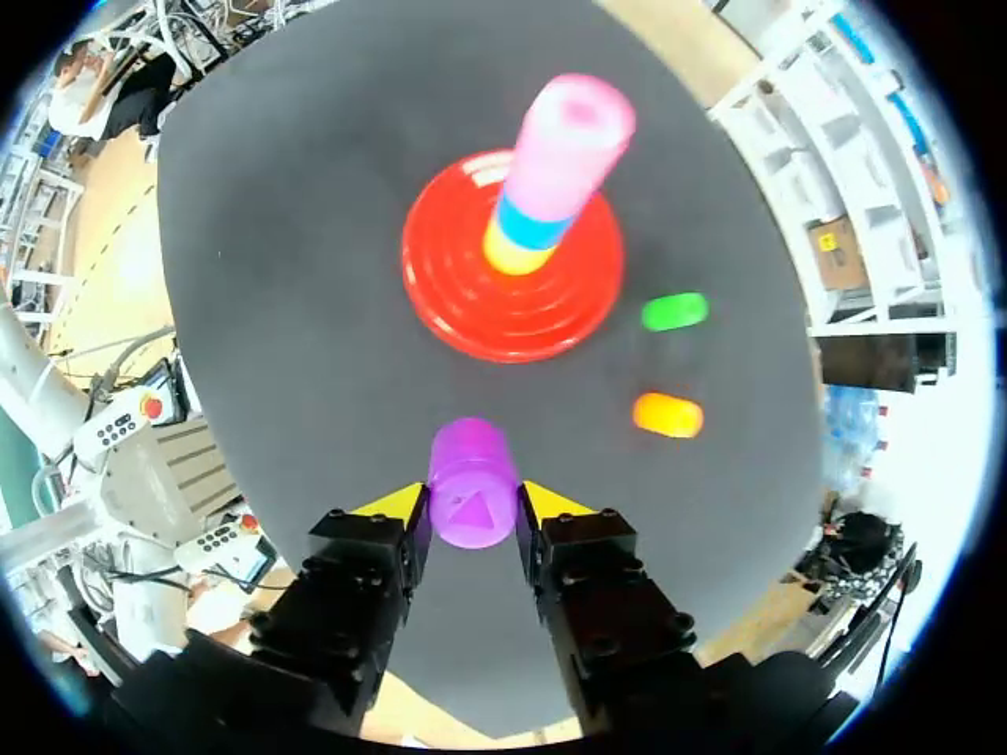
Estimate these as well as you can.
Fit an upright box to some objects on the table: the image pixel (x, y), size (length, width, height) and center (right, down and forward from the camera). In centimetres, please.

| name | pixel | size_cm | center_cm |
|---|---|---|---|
| green cylinder | [669, 312] | [3.1, 2.6, 5.3] | [13.9, -5.2, 24.4] |

